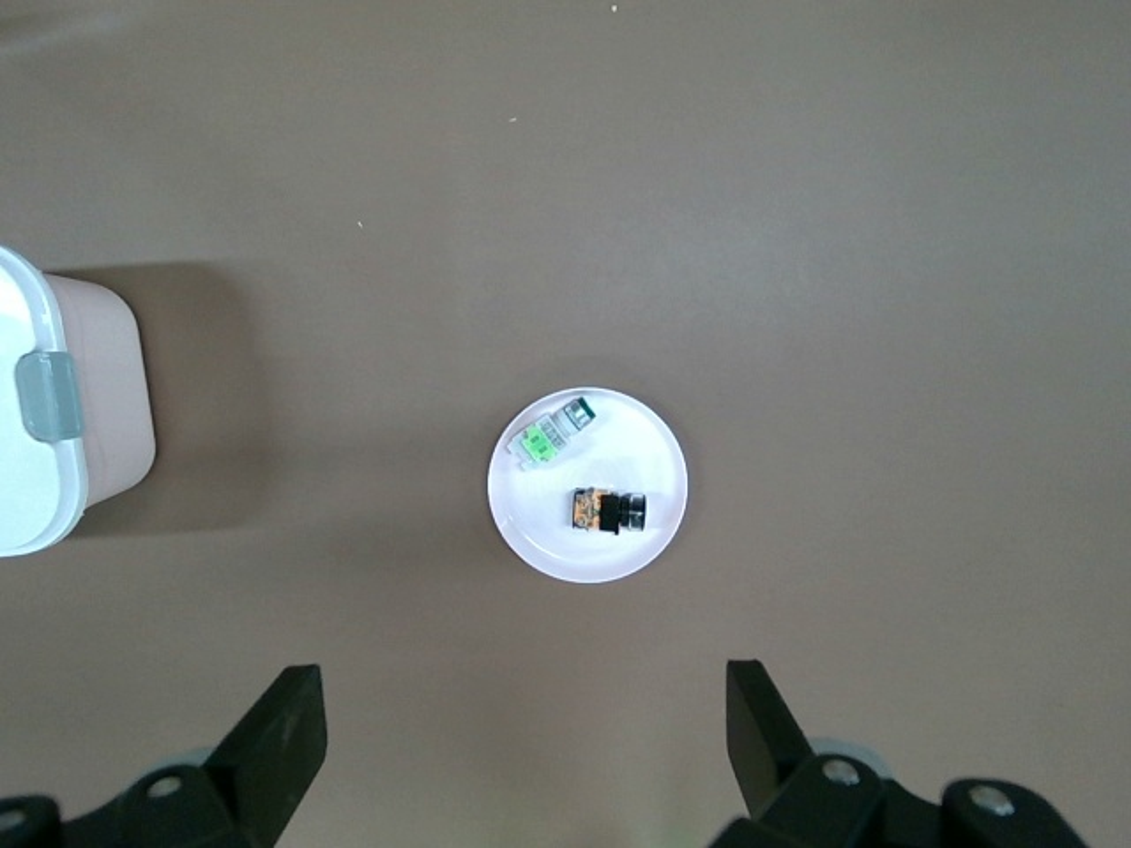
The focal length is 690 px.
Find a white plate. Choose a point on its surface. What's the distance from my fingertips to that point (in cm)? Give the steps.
Where the fingertips would meet: pixel (524, 675), depth ≈ 16.4 cm
White plate: pixel (626, 451), depth ≈ 64.3 cm
Forward = object depth - fingertip depth = 64.3 - 16.4 = 47.9 cm
Right of the fingertips ≈ 6.4 cm
Down from the fingertips ≈ -3.7 cm
Total distance = √(forward² + right² + down²) = √(47.9² + 6.4² + (-3.7)²) = 48.5 cm
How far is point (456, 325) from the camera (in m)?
0.636
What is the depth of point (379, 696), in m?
0.689
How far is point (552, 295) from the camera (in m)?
0.629
